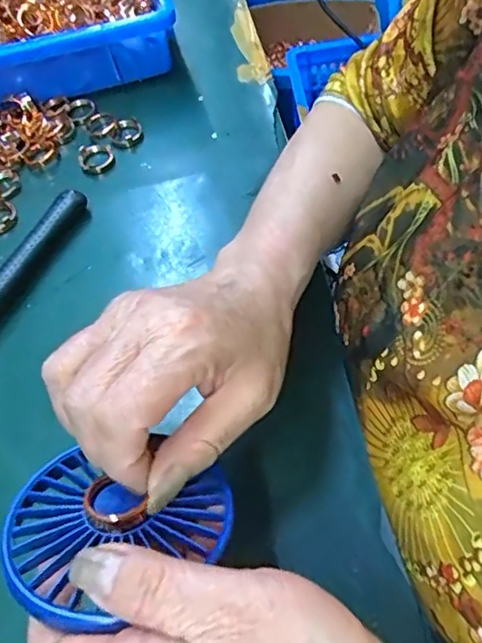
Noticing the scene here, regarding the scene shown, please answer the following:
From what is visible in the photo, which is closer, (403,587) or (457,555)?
(457,555)

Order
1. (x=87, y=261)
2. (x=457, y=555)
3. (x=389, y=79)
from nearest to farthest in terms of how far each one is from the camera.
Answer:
(x=457, y=555) → (x=389, y=79) → (x=87, y=261)

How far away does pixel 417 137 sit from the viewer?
257 mm

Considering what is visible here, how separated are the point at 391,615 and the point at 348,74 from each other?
1.007 ft

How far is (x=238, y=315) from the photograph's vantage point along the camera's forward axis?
9.38 inches

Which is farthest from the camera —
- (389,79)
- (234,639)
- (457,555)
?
(389,79)

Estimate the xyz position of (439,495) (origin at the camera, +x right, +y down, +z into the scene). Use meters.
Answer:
(0.079, 0.067, 0.228)

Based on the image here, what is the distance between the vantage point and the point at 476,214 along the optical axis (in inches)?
8.29

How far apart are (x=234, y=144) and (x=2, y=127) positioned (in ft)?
0.62

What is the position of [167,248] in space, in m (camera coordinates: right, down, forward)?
(-0.051, -0.053, 0.402)

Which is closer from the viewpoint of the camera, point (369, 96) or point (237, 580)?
point (237, 580)

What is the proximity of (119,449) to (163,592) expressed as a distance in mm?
50

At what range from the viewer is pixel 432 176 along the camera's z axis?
9.42 inches

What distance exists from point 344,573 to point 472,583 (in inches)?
3.26

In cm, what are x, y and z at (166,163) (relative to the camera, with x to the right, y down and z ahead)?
(-5.8, -12.6, 44.2)

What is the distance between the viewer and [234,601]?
0.18 meters

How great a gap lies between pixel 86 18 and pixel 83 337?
336 millimetres

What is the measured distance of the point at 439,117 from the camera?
0.24m

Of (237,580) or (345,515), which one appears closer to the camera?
(237,580)

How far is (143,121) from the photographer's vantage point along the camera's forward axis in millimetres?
467

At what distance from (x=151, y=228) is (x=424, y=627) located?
11.49 inches

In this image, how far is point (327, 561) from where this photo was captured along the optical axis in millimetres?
285

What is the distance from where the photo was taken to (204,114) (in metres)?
0.47
